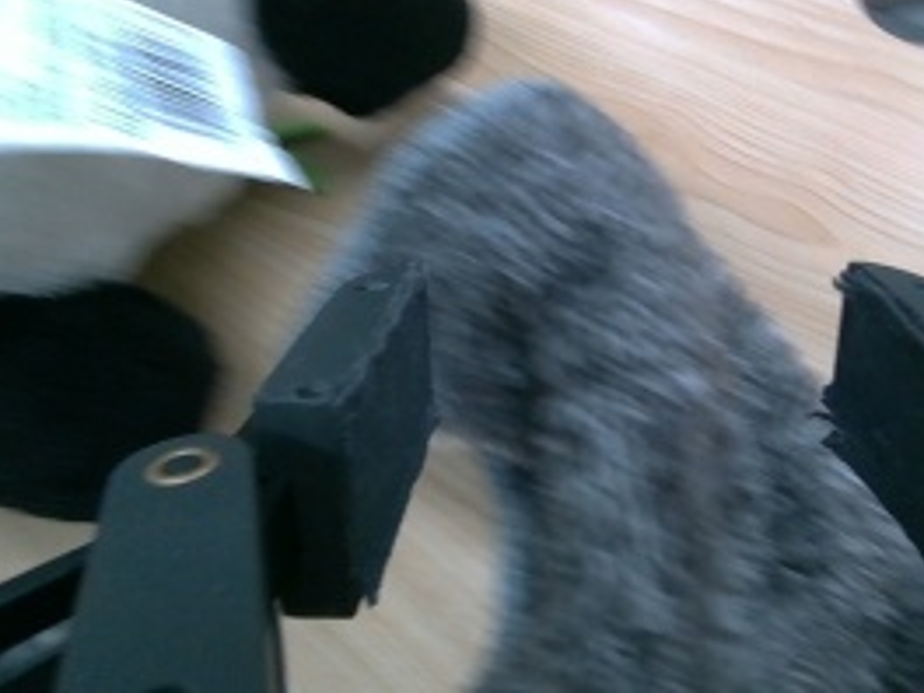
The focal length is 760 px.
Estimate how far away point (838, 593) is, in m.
0.13
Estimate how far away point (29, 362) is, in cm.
15.2
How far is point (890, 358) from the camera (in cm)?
8.9
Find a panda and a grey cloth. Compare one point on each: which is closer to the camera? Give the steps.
Panda: at (19, 369), depth ≈ 15.1 cm
Grey cloth: at (715, 568), depth ≈ 12.6 cm
Compare the depths: 12.6 < 15.1
Closer to the camera: grey cloth
